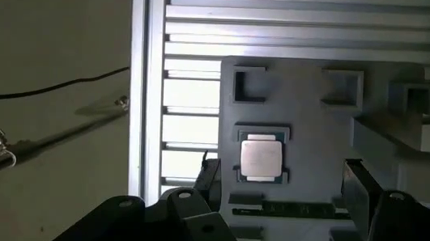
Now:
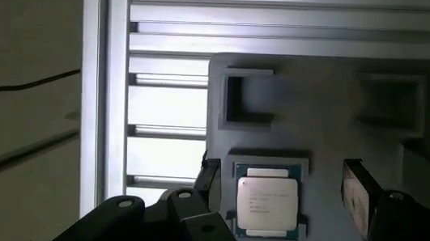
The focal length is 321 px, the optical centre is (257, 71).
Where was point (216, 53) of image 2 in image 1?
[226, 56]
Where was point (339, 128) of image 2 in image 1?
[311, 108]
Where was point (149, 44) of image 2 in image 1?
[178, 49]
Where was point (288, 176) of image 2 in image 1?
[275, 140]
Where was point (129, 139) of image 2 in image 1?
[164, 116]
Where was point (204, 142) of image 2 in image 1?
[217, 118]
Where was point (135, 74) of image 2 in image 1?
[168, 71]
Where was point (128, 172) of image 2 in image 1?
[163, 140]
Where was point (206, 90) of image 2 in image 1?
[219, 82]
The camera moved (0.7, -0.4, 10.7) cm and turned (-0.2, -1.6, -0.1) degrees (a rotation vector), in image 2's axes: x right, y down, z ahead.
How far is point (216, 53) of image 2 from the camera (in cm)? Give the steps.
Same point in image 1: (226, 56)
Lens distortion: small
With the camera's turn undone = (226, 56) rotated by (0.2, 1.6, 0.1) degrees = (235, 55)
Disparity in x = 235 − 216 = 19 px
Pixels from centre = 235 − 257 = -22 px
Depth = (focal length × move right − pixels from centre × move ahead) ÷ disparity = (321 × 0.7 − (-22) × 10.7) ÷ 19 = (224.7 − (-235.4)) ÷ 19 = 460.1 ÷ 19 = 24.2 cm
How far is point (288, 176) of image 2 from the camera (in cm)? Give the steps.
Same point in image 1: (275, 140)
Lens distortion: small
With the camera's turn undone = (275, 140) rotated by (0.2, 1.6, 0.1) degrees = (284, 139)
Disparity in y = 139 − 176 = -37 px
Pixels from centre = 139 − 71 = 68 px
Depth = (focal length × move down − pixels from centre × move ahead) ÷ disparity = (321 × (-0.4) − 68 × 10.7) ÷ (-37) = (-128.4 − 727.6) ÷ (-37) = -856 ÷ (-37) = 23.1 cm
